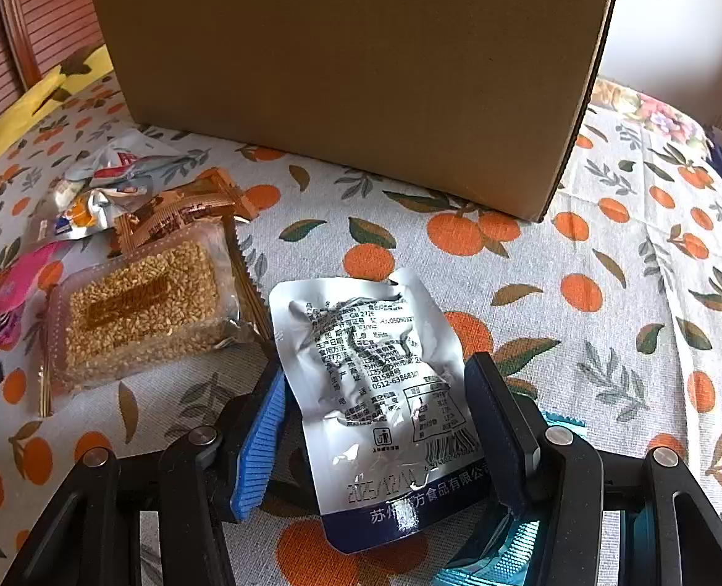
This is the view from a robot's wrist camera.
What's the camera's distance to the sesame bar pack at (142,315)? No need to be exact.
12 centimeters
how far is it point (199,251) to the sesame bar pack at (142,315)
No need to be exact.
3 centimeters
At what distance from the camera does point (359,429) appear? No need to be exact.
10 centimeters
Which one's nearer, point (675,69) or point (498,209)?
point (498,209)
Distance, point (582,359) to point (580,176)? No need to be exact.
12 centimeters
